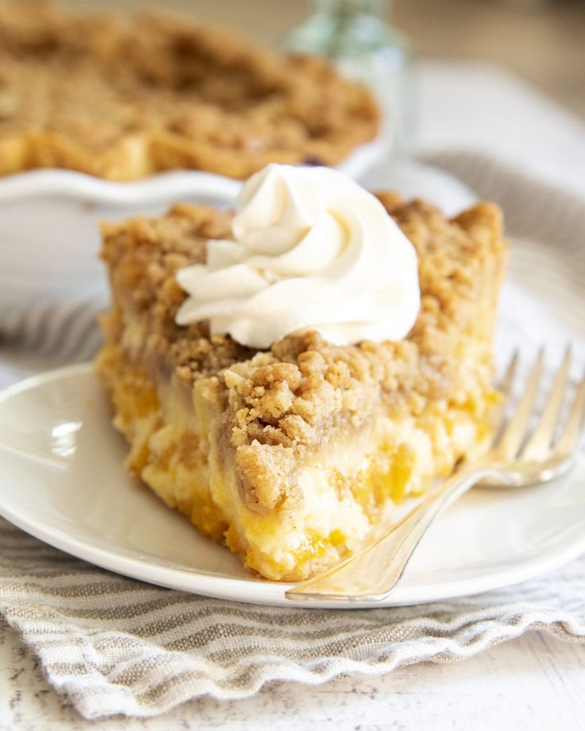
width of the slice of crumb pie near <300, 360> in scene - 0.101 m
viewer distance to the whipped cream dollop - 0.380 m
